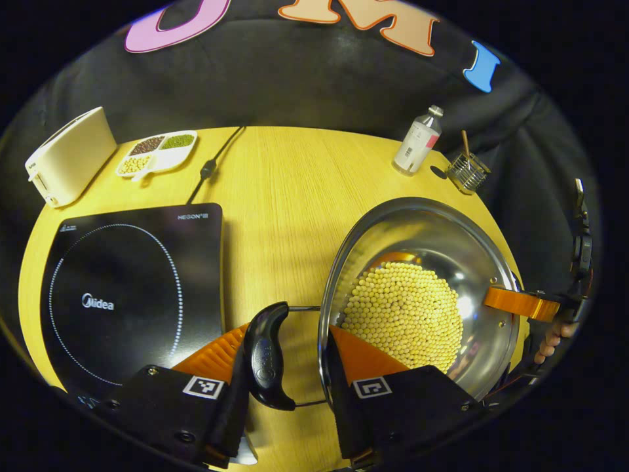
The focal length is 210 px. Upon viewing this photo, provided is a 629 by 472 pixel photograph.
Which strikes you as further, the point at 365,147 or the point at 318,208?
the point at 365,147

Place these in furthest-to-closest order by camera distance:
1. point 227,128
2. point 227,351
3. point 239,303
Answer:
point 227,128 → point 239,303 → point 227,351

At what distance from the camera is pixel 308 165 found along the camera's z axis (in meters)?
0.37

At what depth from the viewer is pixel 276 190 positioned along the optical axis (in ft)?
1.02

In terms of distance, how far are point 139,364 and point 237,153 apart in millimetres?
401

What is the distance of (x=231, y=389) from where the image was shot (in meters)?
0.06

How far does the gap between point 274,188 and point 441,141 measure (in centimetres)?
58.1

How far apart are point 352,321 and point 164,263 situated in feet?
0.61

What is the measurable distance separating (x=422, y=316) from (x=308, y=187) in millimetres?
267

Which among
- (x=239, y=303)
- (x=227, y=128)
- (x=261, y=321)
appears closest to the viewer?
(x=261, y=321)

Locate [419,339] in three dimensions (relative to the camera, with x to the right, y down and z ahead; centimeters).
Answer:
(11.2, 11.9, 17.3)

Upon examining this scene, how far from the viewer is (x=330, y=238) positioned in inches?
11.00

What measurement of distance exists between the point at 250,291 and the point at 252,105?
17.39 inches

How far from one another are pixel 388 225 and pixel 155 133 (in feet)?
1.85

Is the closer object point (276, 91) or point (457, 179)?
point (276, 91)

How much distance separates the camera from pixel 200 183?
25.8 cm

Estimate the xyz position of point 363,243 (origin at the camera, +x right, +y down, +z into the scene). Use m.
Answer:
(0.042, 0.007, 0.175)

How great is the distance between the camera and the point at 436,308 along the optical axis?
0.20 meters

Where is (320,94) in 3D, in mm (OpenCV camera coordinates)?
(26, -364, 373)

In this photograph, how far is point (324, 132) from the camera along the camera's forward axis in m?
0.47

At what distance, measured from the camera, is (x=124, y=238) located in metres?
0.16

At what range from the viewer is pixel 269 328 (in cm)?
11.4

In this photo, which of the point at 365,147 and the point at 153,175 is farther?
the point at 365,147
